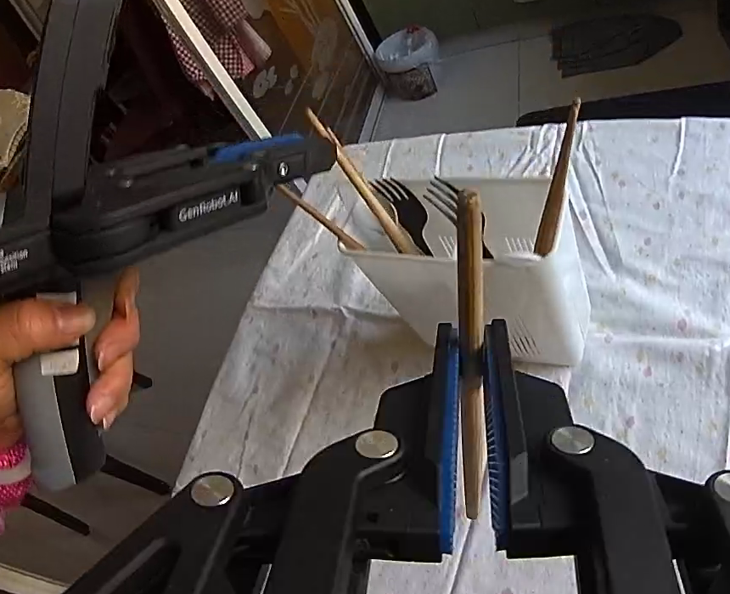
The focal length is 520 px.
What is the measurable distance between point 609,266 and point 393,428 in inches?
15.00

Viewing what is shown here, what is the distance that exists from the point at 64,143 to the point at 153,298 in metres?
2.014

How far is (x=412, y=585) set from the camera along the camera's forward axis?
1.173 ft

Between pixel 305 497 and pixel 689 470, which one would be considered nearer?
pixel 305 497

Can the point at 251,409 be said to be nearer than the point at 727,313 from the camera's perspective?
No

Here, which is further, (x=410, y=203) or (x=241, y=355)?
(x=241, y=355)

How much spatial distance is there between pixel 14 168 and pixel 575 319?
1.898 metres

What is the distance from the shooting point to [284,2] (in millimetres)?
1432

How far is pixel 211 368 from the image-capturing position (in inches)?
65.34

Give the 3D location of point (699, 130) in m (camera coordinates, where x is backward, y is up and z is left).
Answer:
(-0.432, 0.162, -0.336)

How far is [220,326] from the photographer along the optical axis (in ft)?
5.706

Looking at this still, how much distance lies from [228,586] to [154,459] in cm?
173.9

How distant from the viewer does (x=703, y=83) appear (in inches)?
50.80

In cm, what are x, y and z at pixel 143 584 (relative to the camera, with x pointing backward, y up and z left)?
(-6.2, -4.1, 3.3)

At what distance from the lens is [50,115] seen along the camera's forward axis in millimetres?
153

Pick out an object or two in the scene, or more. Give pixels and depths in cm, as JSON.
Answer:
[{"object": "white utensil holder", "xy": [510, 302], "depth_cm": 31.6}, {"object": "wooden stick", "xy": [469, 327], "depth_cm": 12.3}, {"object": "flowered tablecloth", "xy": [705, 302], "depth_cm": 35.4}]

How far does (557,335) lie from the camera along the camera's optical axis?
0.340 meters

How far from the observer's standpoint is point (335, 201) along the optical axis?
2.052ft
